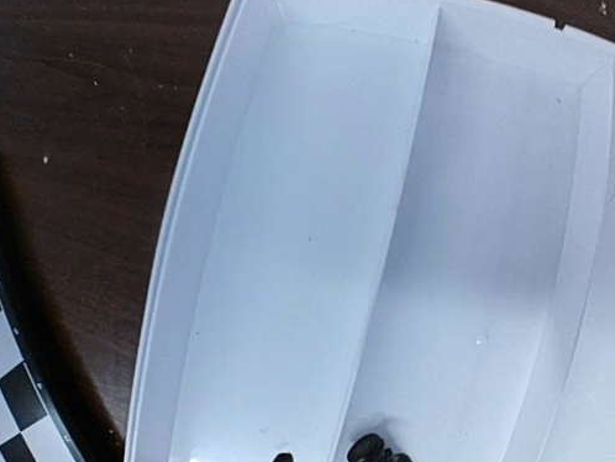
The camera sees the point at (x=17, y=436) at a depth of 7.3 in.
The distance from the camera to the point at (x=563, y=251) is 6.3 in.
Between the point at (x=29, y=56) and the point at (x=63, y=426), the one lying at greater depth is the point at (x=29, y=56).
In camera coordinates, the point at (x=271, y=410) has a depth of 7.0 in.
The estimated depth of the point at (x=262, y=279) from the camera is 7.2 in.
